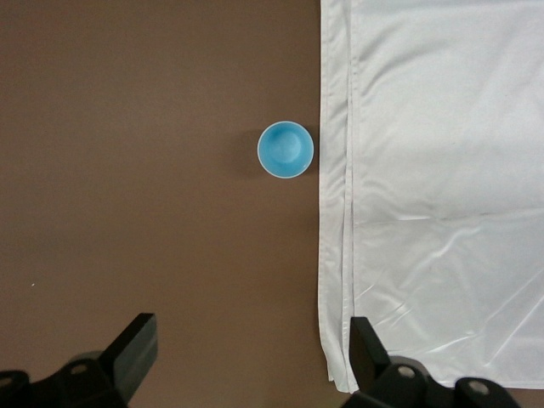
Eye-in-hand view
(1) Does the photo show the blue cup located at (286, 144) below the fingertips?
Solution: no
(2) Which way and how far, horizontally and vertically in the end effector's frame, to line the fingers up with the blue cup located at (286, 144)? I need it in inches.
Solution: 1.1 inches to the right, 5.1 inches up
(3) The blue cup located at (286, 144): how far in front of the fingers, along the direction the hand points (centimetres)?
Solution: 34.9 centimetres
